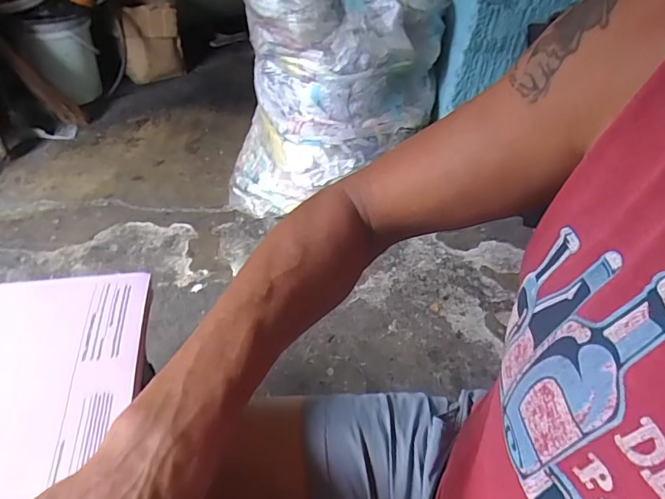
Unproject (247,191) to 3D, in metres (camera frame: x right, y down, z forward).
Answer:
(-0.327, -0.222, 1.795)

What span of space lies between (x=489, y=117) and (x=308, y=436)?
35.4 cm

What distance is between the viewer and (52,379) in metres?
0.376

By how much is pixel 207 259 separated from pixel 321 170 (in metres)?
0.489

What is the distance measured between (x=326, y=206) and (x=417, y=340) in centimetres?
113.6

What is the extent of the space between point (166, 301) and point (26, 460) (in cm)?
114.5

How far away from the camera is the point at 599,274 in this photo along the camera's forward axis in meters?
0.231

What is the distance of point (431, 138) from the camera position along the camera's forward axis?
33.6cm

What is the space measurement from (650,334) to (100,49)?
249.6 cm

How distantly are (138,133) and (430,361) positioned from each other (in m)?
1.595

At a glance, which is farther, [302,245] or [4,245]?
[4,245]

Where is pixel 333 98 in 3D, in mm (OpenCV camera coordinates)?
(2, -478, 1460)

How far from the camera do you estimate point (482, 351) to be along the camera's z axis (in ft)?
4.612

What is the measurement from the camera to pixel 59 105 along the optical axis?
198.8 centimetres

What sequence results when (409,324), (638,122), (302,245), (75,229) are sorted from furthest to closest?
(75,229) → (409,324) → (302,245) → (638,122)

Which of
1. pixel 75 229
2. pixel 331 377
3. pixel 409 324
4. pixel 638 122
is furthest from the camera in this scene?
pixel 75 229

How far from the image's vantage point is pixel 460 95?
5.017ft

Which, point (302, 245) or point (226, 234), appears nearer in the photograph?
point (302, 245)

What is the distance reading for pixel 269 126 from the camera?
1.661 metres

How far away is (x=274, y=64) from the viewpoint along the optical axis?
149.0 centimetres

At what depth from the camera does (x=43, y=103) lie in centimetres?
195.5

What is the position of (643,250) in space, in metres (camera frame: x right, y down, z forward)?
(0.137, 0.000, 0.207)

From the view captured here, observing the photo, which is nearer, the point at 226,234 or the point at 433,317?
the point at 433,317
